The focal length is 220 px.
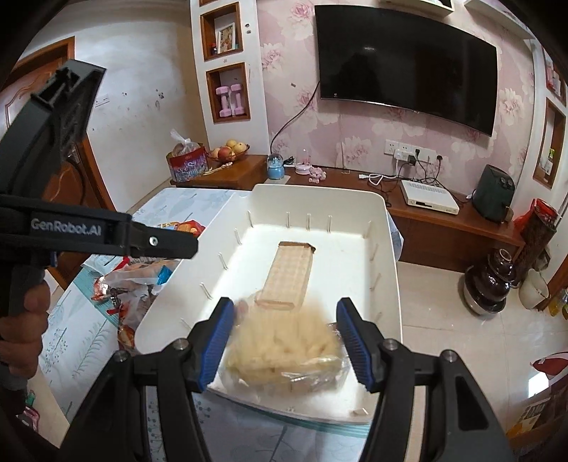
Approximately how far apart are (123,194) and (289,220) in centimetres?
212.8

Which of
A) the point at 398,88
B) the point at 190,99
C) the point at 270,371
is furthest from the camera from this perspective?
the point at 190,99

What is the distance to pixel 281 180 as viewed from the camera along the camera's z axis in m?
1.22

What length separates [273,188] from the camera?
0.36 m

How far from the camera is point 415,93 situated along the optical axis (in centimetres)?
79.2

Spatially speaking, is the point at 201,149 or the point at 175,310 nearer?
the point at 175,310

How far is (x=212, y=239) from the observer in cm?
29.1

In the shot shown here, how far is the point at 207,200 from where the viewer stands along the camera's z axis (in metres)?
0.52

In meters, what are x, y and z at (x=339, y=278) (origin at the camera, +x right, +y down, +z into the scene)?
(0.079, 0.050, 0.311)

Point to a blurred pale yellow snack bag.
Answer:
(284, 348)

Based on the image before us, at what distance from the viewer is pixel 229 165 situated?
115.5cm

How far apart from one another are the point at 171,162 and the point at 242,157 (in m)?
0.44

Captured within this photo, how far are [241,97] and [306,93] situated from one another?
413mm

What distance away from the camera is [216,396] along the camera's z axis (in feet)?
0.64

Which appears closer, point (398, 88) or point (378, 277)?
point (378, 277)

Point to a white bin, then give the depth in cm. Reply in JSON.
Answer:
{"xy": [320, 194], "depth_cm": 34.2}

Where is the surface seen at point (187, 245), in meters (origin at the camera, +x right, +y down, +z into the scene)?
(-0.066, 0.000, 0.136)

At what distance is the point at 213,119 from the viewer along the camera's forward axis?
48.18 inches

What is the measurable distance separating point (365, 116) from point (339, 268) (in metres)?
1.11

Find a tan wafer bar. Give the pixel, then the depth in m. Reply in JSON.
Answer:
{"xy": [289, 274], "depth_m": 0.303}
